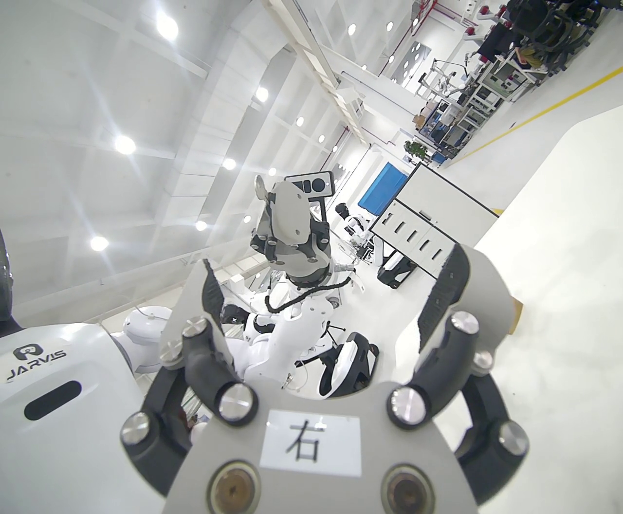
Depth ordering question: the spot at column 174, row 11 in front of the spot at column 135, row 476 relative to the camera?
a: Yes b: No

b

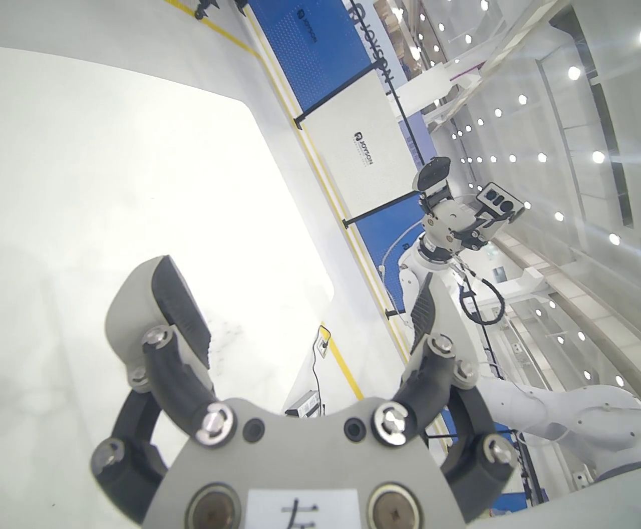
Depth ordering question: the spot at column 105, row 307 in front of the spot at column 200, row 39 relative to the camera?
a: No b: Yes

b

